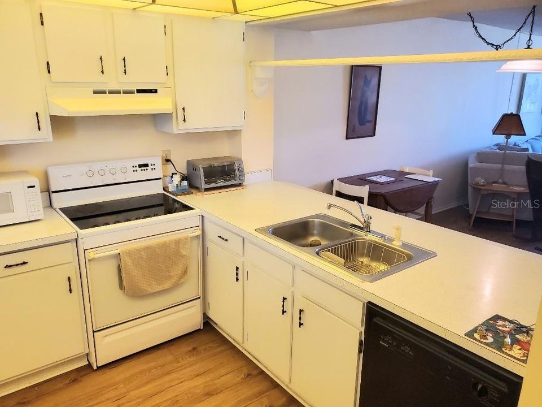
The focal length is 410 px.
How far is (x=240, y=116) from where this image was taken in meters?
3.12

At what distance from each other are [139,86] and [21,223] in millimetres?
1090

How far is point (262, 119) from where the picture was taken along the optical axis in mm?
3354

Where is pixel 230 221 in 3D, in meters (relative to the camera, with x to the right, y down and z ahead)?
(-0.24, 0.11, 2.47)

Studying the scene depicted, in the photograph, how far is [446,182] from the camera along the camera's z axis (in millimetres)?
5969

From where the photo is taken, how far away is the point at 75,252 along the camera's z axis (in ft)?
7.63

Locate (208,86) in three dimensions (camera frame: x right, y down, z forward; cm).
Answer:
(-44, -83, 293)

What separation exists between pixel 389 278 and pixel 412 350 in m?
0.31

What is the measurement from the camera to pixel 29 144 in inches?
102

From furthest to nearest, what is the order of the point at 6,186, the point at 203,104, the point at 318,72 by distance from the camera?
the point at 318,72
the point at 203,104
the point at 6,186

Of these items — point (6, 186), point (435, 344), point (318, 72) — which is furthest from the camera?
point (318, 72)

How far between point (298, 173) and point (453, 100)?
2920mm

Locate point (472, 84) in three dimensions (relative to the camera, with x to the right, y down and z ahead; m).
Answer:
(2.86, -1.69, 5.86)

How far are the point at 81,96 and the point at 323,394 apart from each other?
7.04ft

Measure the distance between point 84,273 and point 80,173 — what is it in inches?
28.5

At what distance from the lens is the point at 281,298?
2184mm

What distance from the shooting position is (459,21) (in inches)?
207

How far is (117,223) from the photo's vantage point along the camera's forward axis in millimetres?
2451

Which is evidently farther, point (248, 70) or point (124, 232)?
point (248, 70)

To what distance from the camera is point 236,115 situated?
3104 mm

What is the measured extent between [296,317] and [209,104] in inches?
64.9

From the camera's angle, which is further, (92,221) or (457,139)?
(457,139)

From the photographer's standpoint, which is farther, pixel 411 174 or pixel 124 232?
pixel 411 174
